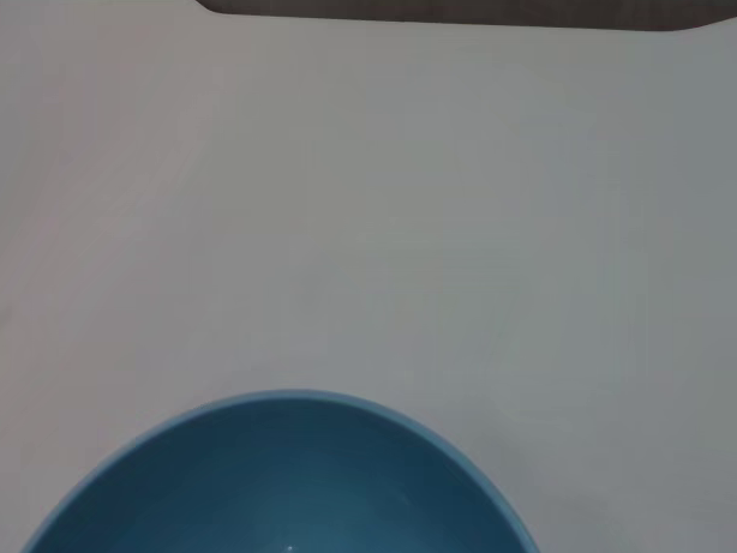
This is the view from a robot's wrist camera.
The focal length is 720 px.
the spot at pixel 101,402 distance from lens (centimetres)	31.7
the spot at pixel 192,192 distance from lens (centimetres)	40.6
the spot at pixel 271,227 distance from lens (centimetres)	37.4
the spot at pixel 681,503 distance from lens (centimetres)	24.2
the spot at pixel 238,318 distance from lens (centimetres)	33.5
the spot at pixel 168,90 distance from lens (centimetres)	48.5
